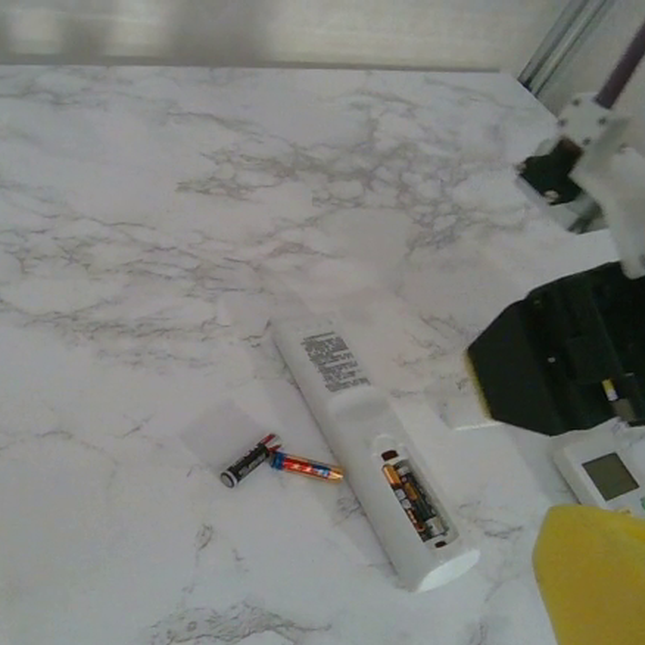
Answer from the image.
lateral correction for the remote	right
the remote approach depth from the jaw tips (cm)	21.1
